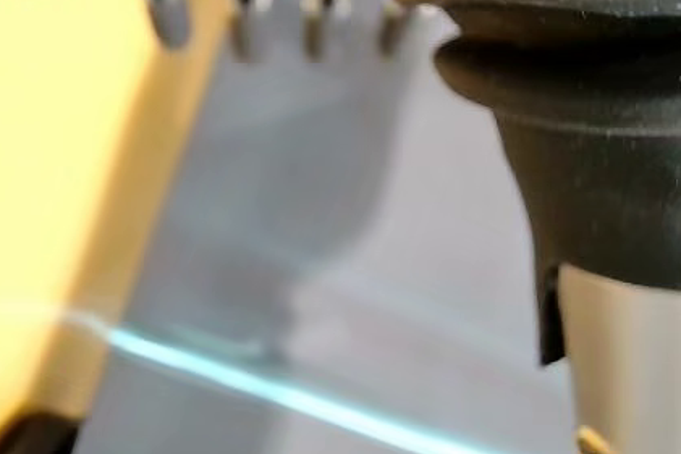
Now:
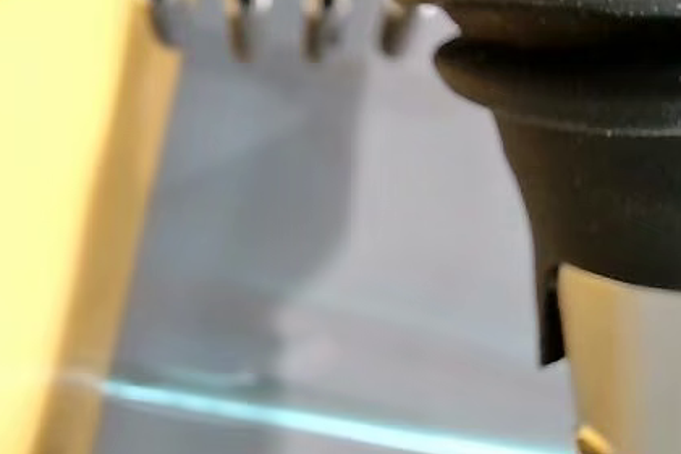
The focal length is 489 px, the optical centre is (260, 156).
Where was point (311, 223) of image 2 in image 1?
[340, 202]
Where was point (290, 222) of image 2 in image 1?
[319, 198]
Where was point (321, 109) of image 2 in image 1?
[367, 85]
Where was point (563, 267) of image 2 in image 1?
on the gripper
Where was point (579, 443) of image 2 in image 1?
on the gripper
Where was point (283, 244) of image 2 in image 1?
[309, 220]
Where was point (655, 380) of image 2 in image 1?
on the gripper
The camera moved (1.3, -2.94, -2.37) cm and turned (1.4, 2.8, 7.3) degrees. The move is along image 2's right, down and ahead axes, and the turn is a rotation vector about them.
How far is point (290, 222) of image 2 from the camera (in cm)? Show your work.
Match in image 1: (319, 198)
Lens distortion: small
Without the rotation = (319, 198) rotated by (-1.4, -2.8, -7.3) degrees = (301, 203)
Parallax in y = 203 - 222 = -19 px
Pixels from centre = 203 - 156 = 47 px
Depth = (focal length * move down - pixels from centre * move ahead) / parallax = (489 * (-2.94) - 47 * (-2.37)) / (-19) = (-1437.66 - (-111.39)) / (-19) = -1326.27 / (-19) = 69.8 cm
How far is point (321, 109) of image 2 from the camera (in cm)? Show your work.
Match in image 1: (367, 85)
Lens distortion: small
Without the rotation = (367, 85) rotated by (-1.4, -2.8, -7.3) degrees = (333, 86)
Parallax in y = 86 - 109 = -23 px
Pixels from centre = 86 - 156 = -70 px
Depth = (focal length * move down - pixels from centre * move ahead) / parallax = (489 * (-2.94) - (-70) * (-2.37)) / (-23) = (-1437.66 - 165.9) / (-23) = -1603.56 / (-23) = 69.7 cm
